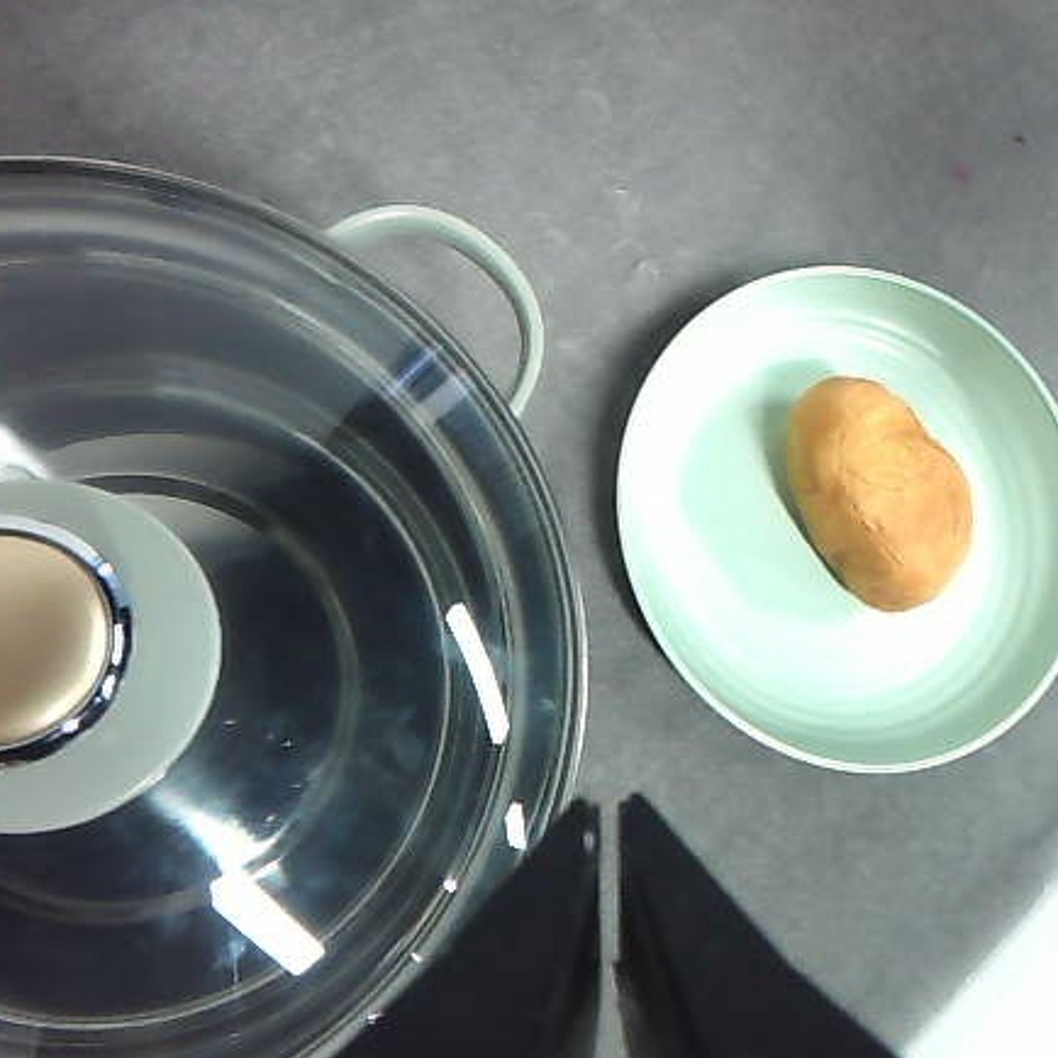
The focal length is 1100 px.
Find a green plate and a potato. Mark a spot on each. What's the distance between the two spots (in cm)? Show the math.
Green plate: at (839, 683), depth ≈ 45.0 cm
Potato: at (881, 496), depth ≈ 41.6 cm
Offset in the image plane ≈ 7.5 cm
Depth offset = 45.0 − 41.6 = 3.4 cm
Total distance = √(offset in the image plane² + depth offset²) = √(7.5² + 3.4²) = 8.2 cm
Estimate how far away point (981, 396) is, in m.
0.482
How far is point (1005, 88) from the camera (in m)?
0.520
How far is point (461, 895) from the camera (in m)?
0.280
